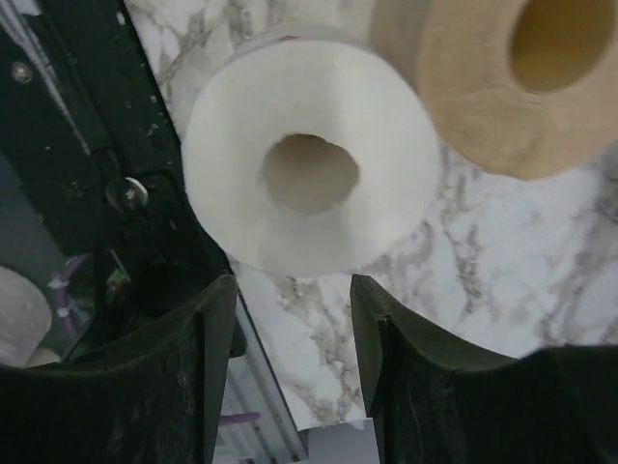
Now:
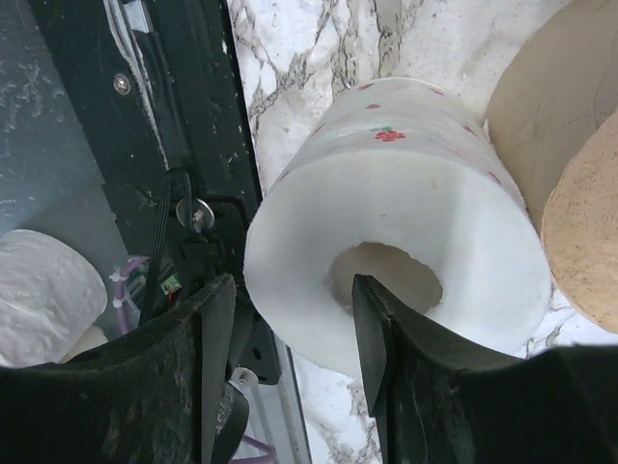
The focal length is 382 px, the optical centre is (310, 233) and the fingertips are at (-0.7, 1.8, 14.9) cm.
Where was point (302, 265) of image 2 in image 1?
[236, 169]
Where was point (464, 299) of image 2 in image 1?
[377, 171]
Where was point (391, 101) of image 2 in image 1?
[286, 30]
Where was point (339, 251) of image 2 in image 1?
[266, 149]
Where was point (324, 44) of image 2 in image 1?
[216, 1]
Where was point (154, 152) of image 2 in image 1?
[70, 139]
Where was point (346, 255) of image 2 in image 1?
[274, 154]
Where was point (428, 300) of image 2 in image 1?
[348, 180]
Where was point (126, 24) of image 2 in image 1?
[12, 8]
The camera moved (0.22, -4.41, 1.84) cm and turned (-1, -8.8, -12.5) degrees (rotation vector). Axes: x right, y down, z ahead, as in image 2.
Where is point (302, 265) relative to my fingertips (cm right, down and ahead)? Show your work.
Match in image 1: (236, 169)
Lens distortion: small
Corrected for the turn = (236, 169) rotated by (1, 8.8, 12.5) degrees = (311, 155)
Parallax in y = 155 - 265 = -110 px
Pixels from centre = 155 - 233 = -78 px
Depth = (focal length * move down - pixels from centre * move ahead) / parallax = (382 * (-4.41) - (-78) * 1.84) / (-110) = (-1684.62 - (-143.52)) / (-110) = -1541.1 / (-110) = 14.0 cm
Right of the camera = (x - centre x) * depth / focal length = (302 - 310) * 14.0 / 382 = -0.3 cm
Down from the camera = (y - centre y) * depth / focal length = (265 - 233) * 14.0 / 382 = 1.2 cm
Offset = (right, down, depth) - fingertips = (-0.3, 1.2, 14.0) - (-0.7, 1.8, 14.9) = (0.4, -0.6, -0.9) cm
Between the fingers? maybe
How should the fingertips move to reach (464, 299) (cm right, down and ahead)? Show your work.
Match in image 1: (377, 171)
Lens distortion: small
Corrected for the turn = (377, 171) rotated by (1, 8.8, 12.5) degrees = (453, 185)
Parallax in y = 185 - 299 = -114 px
Pixels from centre = 185 - 233 = -48 px
Depth = (focal length * move down - pixels from centre * move ahead) / parallax = (382 * (-4.41) - (-48) * 1.84) / (-114) = (-1684.62 - (-88.32)) / (-114) = -1596.3 / (-114) = 14.0 cm
Right of the camera = (x - centre x) * depth / focal length = (464 - 310) * 14.0 / 382 = 5.6 cm
Down from the camera = (y - centre y) * depth / focal length = (299 - 233) * 14.0 / 382 = 2.4 cm
Offset = (right, down, depth) - fingertips = (5.6, 2.4, 14.0) - (-0.7, 1.8, 14.9) = (6.3, 0.6, -0.9) cm
Between the fingers? no
